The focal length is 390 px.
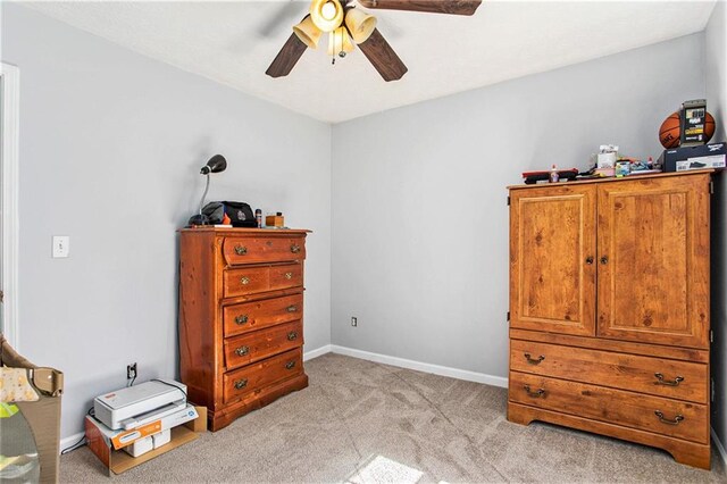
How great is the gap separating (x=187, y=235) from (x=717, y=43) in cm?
343

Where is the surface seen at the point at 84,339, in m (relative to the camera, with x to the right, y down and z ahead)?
(-1.68, 0.59, 2.33)

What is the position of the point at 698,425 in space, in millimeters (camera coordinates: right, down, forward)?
(1768, 969, 2037)

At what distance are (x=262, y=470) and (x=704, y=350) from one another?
2414mm

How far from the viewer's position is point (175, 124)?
2787 mm

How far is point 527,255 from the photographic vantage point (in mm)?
2521

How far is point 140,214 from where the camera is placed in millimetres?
2600

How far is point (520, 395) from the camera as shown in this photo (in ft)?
8.30

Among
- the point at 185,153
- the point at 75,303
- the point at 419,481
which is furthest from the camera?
the point at 185,153

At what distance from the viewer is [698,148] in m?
2.09

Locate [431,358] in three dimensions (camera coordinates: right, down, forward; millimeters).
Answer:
(619, 1067, 3531)

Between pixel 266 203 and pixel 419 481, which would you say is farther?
pixel 266 203

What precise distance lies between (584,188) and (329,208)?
8.29ft

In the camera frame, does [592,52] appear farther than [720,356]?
Yes

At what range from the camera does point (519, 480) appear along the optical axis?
1.94 meters

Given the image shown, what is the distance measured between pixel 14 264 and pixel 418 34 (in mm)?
2646

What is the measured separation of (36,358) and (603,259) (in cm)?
329

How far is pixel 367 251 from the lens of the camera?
396 centimetres

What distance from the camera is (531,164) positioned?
3.03m

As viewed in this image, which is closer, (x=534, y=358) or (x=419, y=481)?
(x=419, y=481)

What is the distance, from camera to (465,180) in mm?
3346

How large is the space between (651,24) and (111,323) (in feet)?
12.6

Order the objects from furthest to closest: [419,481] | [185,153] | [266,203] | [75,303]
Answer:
[266,203], [185,153], [75,303], [419,481]
